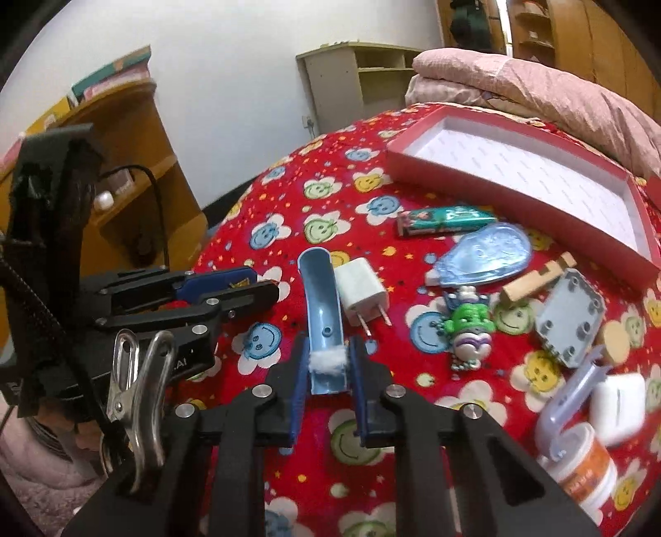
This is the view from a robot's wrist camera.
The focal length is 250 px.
- Estimate the depth separation of the spot at (x=189, y=140) relative to the spot at (x=163, y=341).
- 87.6 centimeters
- Estimate the depth separation of the spot at (x=272, y=109) relative to the spot at (x=129, y=369).
- 111.0 centimeters
- Estimate the depth separation of the spot at (x=266, y=242) relative to the spot at (x=360, y=462).
- 11.5 centimeters
- Depth estimate for the spot at (x=146, y=320), please.
- 9.3 centimeters
- How far off is the spot at (x=272, y=109) from the spot at (x=189, y=140)?
- 50.6 centimeters
- How far off is the spot at (x=129, y=369) from the spot at (x=146, y=320)?
- 3.2 centimeters
